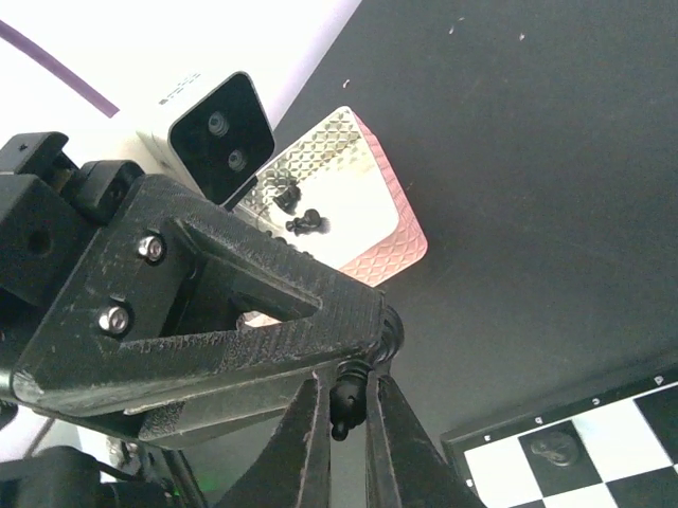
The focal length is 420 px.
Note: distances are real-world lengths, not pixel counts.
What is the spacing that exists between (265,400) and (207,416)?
1.8cm

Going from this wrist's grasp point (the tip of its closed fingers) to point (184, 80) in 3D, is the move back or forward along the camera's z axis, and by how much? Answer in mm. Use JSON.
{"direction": "forward", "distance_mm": 54}

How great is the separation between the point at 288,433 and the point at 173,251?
6.7 centimetres

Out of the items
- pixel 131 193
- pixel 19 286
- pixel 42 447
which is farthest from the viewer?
pixel 42 447

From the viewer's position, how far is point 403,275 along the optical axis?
1.140ft

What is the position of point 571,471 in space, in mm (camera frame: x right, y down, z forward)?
(125, 114, 216)

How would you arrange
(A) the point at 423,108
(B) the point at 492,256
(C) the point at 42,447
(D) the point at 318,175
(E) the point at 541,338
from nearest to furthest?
(E) the point at 541,338 < (B) the point at 492,256 < (A) the point at 423,108 < (D) the point at 318,175 < (C) the point at 42,447

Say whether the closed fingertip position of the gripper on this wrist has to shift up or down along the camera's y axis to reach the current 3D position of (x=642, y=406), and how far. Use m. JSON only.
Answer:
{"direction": "down", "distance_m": 0.044}

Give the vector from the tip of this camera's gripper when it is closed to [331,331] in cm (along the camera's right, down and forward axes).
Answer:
(-0.4, -1.6, 0.1)

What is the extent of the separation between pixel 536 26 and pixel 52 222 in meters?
0.418

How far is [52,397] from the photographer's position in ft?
0.285

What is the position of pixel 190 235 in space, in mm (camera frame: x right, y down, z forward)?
(-40, -6, 116)

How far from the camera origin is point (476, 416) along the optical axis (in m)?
0.269

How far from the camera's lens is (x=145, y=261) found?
0.106 m

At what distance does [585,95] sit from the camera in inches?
12.37

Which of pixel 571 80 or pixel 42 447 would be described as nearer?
pixel 571 80

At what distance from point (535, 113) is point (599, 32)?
0.267ft

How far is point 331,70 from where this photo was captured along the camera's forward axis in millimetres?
543

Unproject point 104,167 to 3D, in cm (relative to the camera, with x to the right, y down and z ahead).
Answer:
(-6.3, -2.4, 11.3)

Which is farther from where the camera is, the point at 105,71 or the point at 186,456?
the point at 105,71

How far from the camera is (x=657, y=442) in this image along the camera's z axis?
0.201 metres

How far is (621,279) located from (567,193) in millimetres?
73

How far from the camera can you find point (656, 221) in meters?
0.253

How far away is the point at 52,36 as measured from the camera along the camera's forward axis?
1.477ft

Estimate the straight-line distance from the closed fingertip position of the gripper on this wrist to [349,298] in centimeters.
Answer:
2.3

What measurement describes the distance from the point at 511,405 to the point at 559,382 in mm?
33

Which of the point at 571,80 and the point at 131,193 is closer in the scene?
the point at 131,193
